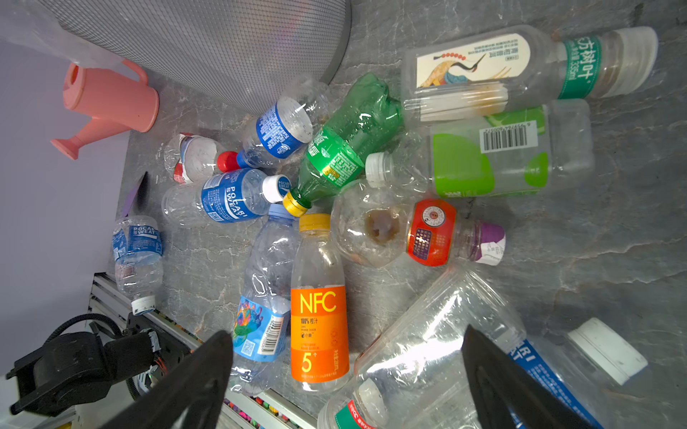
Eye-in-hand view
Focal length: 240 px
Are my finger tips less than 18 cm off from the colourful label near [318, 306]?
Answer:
yes
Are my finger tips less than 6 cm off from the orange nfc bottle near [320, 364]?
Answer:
no
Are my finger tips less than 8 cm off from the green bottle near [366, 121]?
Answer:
no
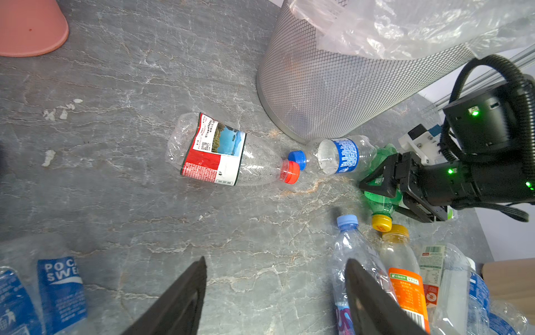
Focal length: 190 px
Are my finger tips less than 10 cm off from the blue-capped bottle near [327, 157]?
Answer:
no
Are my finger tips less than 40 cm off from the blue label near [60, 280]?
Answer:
yes
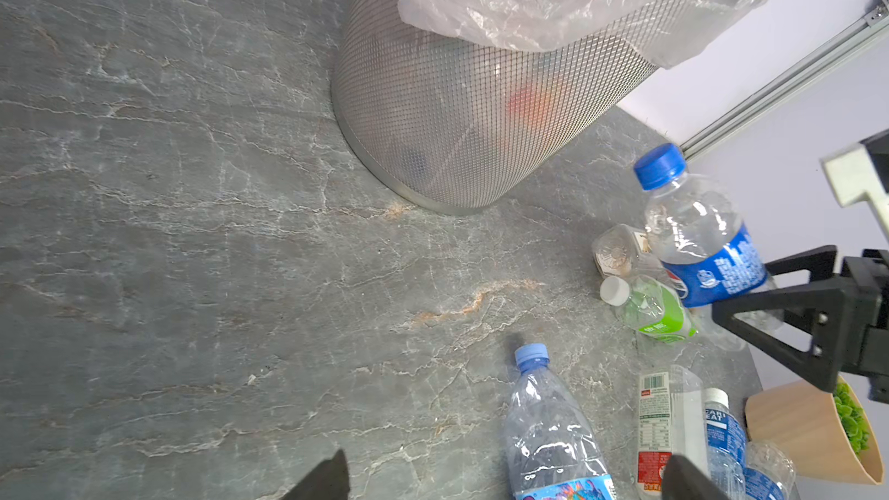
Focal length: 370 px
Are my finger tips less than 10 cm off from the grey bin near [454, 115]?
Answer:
no
